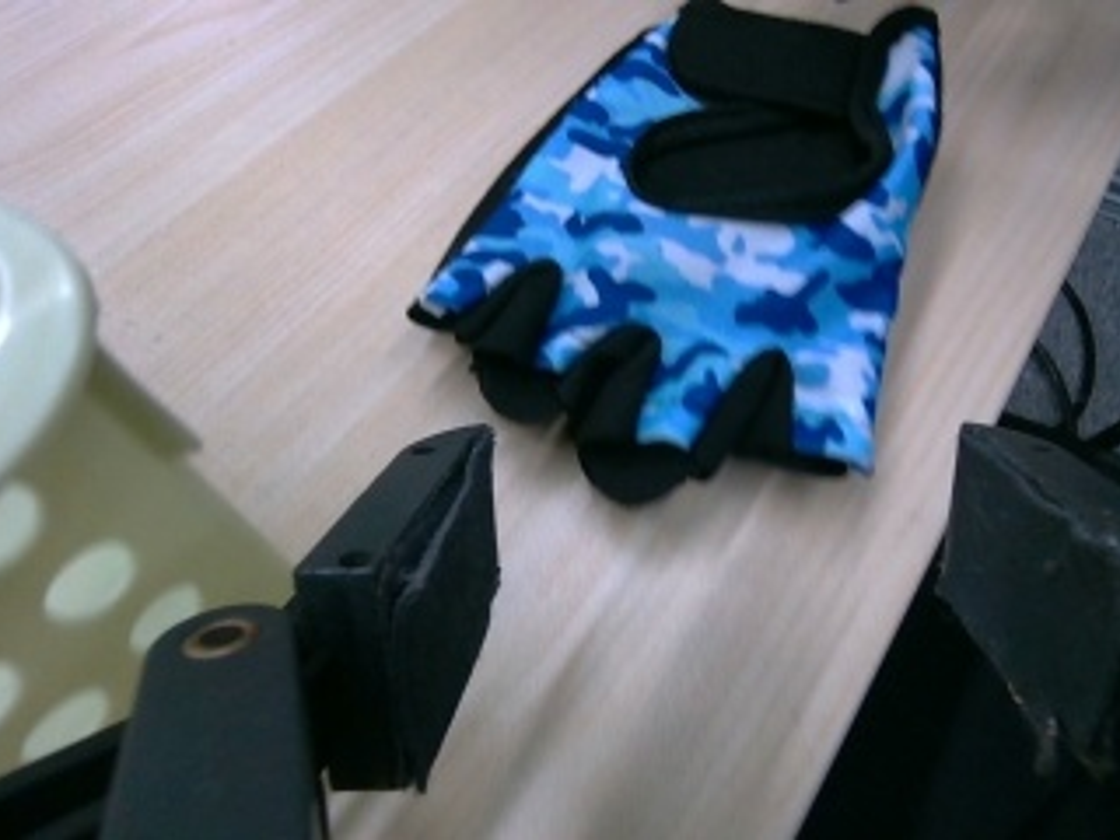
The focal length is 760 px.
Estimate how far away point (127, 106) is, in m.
0.209
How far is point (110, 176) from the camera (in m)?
0.194
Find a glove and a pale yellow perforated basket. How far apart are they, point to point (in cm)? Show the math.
Glove: pixel (663, 288), depth ≈ 14.2 cm
Pale yellow perforated basket: pixel (85, 540), depth ≈ 7.7 cm
Gap across the image ≈ 7.0 cm
Depth gap = 14.2 - 7.7 = 6.5 cm
Straight-line distance = sqrt(gap across the image^2 + depth gap^2) = sqrt(7.0^2 + 6.5^2) = 9.6 cm
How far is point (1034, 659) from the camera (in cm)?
8.0
